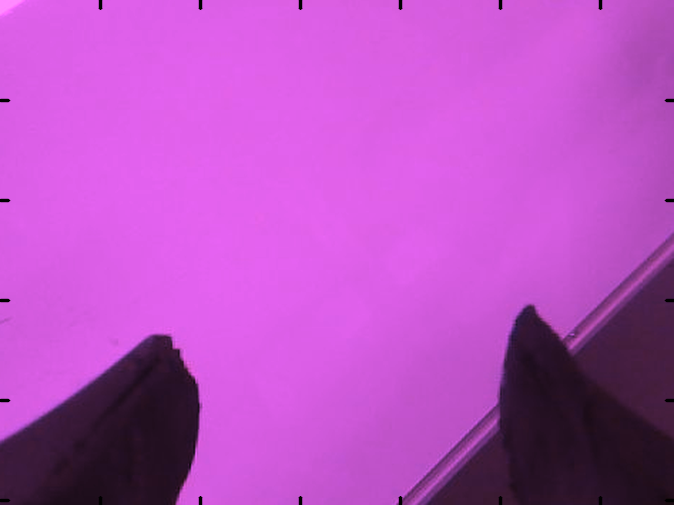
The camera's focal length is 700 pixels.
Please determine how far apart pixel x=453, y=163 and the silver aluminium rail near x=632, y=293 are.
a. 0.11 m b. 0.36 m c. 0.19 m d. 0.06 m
c. 0.19 m
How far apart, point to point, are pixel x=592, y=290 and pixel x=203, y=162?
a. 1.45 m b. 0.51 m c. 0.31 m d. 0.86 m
c. 0.31 m
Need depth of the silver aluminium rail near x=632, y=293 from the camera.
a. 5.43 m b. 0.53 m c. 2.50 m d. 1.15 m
b. 0.53 m
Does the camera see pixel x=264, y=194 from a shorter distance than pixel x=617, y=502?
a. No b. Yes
a. No
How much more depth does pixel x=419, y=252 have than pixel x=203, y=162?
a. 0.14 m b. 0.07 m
b. 0.07 m
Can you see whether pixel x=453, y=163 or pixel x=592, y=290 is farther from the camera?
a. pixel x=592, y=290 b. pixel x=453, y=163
a. pixel x=592, y=290
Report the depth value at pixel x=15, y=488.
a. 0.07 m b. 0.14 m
a. 0.07 m
